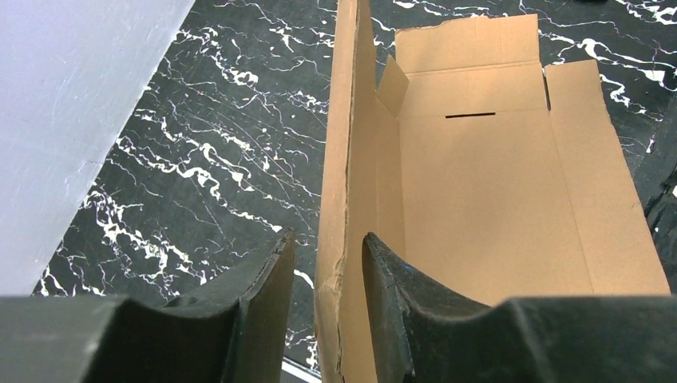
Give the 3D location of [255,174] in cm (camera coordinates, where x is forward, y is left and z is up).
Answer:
(50.8, 11.3, 3.0)

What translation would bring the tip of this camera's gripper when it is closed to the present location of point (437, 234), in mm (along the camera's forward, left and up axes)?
(243, -121, -28)

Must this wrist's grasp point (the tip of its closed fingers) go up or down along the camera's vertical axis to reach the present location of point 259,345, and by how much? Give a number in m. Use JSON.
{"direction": "down", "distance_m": 0.020}

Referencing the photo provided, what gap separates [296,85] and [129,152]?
0.312m

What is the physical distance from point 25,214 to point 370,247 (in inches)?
24.90

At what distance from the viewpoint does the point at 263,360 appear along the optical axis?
0.301 ft

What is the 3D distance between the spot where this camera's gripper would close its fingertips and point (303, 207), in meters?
0.330

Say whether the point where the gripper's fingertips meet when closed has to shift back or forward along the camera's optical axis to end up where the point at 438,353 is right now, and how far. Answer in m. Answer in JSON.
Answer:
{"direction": "back", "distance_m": 0.095}

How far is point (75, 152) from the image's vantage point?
55.1 cm

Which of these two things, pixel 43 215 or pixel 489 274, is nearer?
pixel 489 274

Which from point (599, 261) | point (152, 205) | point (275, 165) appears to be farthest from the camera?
point (152, 205)

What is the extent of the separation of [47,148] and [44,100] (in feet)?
0.245

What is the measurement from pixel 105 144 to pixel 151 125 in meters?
0.088

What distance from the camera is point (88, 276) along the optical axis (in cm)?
55.8

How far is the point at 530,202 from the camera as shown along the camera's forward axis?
15.16 inches

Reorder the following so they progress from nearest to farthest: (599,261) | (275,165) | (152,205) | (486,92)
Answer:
(599,261)
(486,92)
(275,165)
(152,205)

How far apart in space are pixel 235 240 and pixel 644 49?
565 millimetres

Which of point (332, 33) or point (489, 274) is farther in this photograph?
point (332, 33)

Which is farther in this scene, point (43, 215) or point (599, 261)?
point (43, 215)

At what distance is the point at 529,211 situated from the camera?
1.255 feet

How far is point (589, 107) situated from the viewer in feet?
1.314

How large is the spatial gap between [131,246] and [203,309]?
1.868 ft

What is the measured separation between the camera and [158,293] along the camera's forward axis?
0.516 meters

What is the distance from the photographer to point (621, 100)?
39.5cm

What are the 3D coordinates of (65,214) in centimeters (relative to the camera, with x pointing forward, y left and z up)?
(57.7, 45.2, -3.3)

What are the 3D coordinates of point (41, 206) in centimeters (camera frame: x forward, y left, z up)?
(54.2, 46.2, -1.8)

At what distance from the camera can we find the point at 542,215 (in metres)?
0.380
